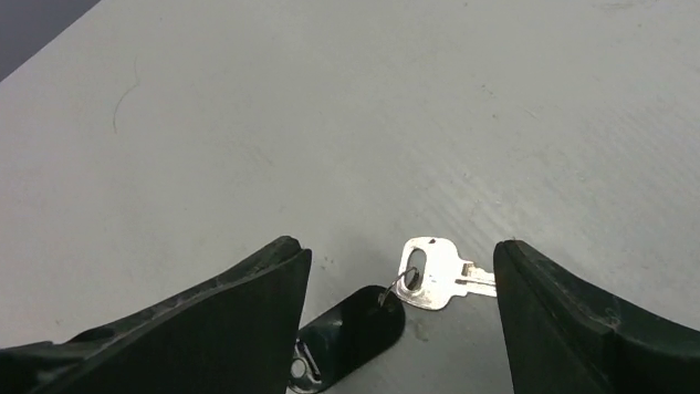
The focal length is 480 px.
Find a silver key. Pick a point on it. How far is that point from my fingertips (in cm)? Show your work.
Where the fingertips would meet: at (399, 246), depth ≈ 14.9 cm
Silver key: at (449, 279), depth ≈ 16.2 cm
Forward = object depth - fingertip depth = 16.2 - 14.9 = 1.3 cm
Right of the fingertips ≈ 1.7 cm
Down from the fingertips ≈ 1.3 cm
Distance = √(forward² + right² + down²) = √(1.3² + 1.7² + 1.3²) = 2.5 cm
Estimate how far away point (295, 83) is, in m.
0.198
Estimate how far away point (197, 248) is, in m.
0.185
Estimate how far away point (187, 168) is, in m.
0.196
